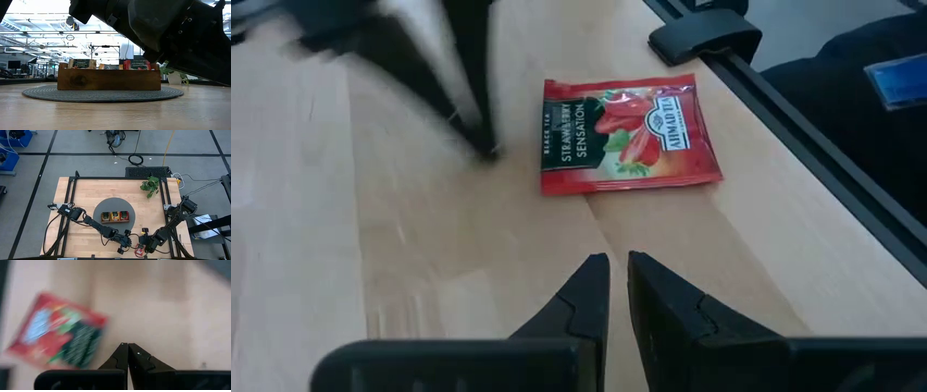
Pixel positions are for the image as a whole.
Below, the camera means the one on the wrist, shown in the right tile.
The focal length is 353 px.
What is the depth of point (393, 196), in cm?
16.1
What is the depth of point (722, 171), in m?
0.153
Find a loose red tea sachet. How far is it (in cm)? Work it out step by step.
Location: (625, 133)
Edge pixels: (543, 138), (705, 131)
Apparent size = √((705 - 543)² + (138 - 131)²) = 162 px
Physical size ≈ 7.6 cm
Depth = focal length · physical size / apparent size = 353 · 7.6 / 162 = 16.6 cm
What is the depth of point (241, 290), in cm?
14.3
